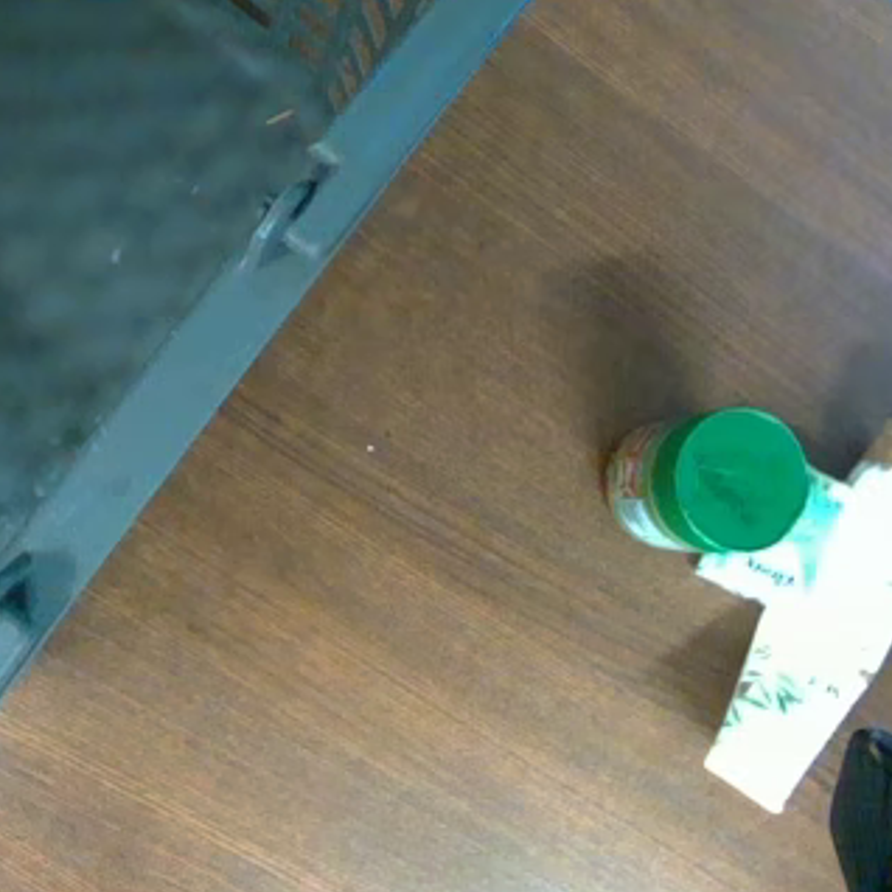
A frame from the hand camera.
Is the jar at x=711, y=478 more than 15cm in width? nope
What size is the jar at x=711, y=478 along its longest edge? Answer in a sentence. Tip to tip, the jar at x=711, y=478 measures about 9.5cm.
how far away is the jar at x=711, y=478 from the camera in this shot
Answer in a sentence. The depth of the jar at x=711, y=478 is 40.6cm.
